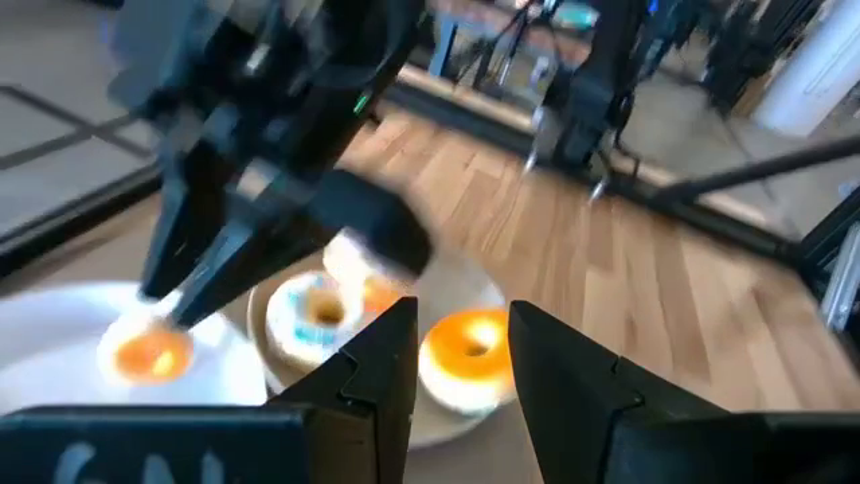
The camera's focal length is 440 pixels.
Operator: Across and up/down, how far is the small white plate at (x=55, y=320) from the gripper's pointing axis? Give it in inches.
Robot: Left by 9.6 inches, down by 3.1 inches.
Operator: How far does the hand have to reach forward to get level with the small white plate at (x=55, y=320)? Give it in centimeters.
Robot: 13.8 centimeters.
